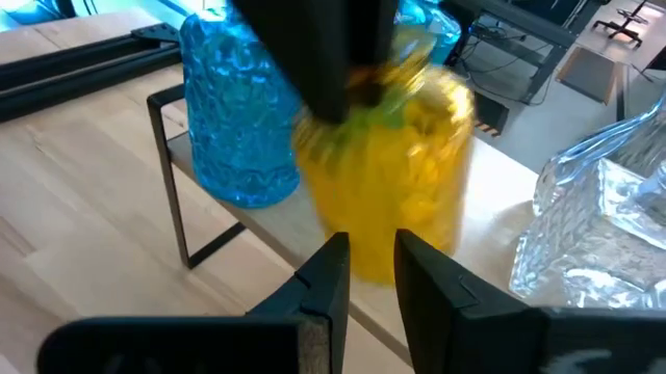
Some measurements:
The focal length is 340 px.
sideways + vertical offset from gripper axis to the yellow vase @ (382, 162)
[centimetres] -> 0.1 cm right and 3.0 cm up to line up with the yellow vase @ (382, 162).
